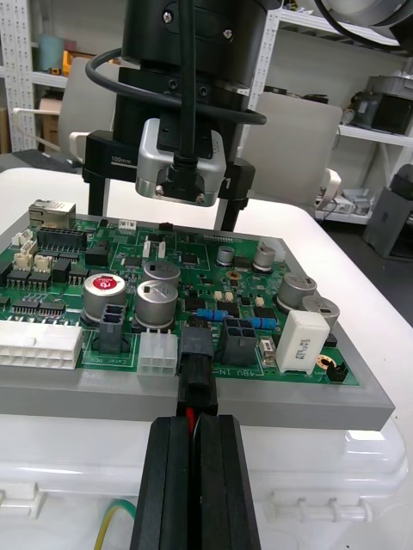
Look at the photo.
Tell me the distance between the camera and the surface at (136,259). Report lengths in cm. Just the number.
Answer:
20.2
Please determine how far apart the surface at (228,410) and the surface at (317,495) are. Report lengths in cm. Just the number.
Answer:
6.9
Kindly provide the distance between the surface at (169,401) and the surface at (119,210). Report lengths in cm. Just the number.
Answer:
56.9
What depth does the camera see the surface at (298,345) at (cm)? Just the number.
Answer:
13.0
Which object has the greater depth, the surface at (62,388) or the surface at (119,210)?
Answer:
surface at (119,210)
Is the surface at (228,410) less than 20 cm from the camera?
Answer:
yes
